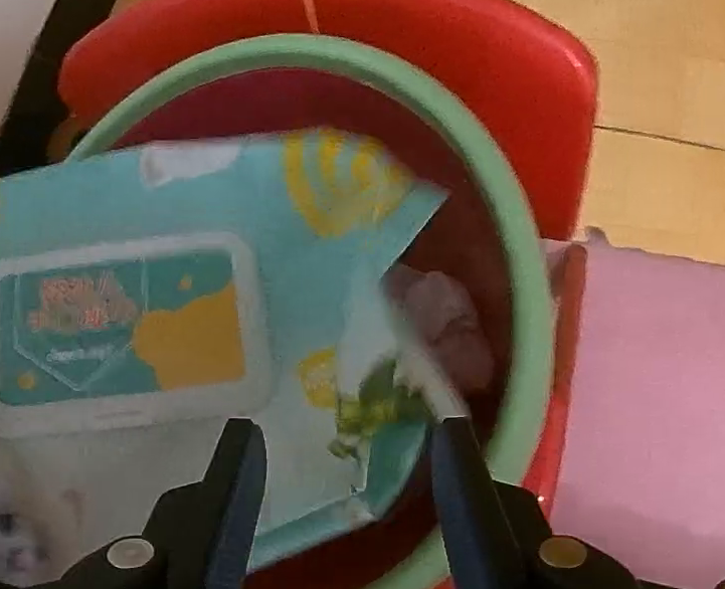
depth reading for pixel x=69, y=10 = 845mm
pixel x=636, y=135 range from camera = 676mm
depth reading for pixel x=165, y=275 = 150mm
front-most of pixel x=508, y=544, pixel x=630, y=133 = pixel x=508, y=544
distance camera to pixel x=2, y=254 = 158mm
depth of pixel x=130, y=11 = 269mm
